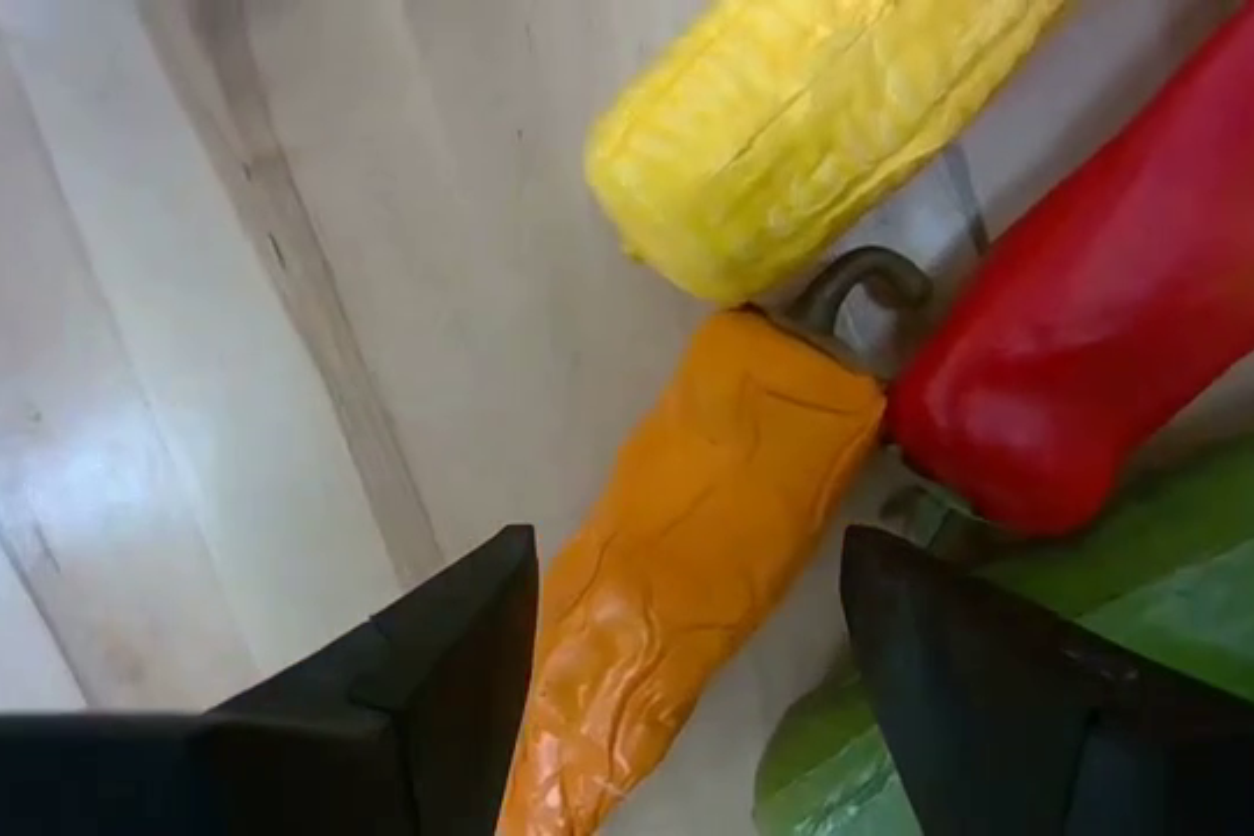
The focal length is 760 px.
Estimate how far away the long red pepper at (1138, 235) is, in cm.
10.1
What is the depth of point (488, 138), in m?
0.142
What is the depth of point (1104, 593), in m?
0.111
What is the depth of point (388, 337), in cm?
15.3
